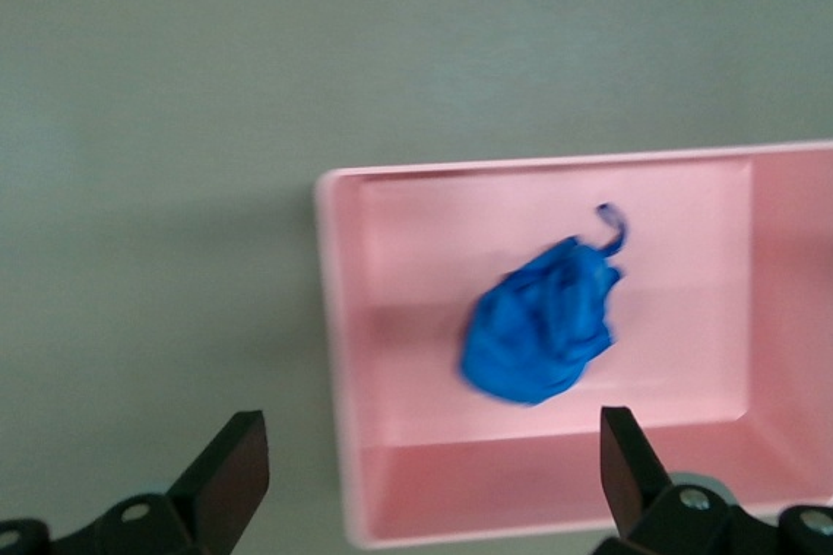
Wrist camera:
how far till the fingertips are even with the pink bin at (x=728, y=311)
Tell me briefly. About 11.0 inches, forward only.
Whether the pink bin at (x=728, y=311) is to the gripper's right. yes
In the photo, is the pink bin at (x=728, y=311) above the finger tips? Yes.
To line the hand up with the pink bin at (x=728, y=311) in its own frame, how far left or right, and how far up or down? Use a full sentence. Move the gripper 8.6 inches to the right and 2.1 inches down.
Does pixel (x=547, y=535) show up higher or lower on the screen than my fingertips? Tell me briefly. In the picture, pixel (x=547, y=535) appears lower than the fingertips.
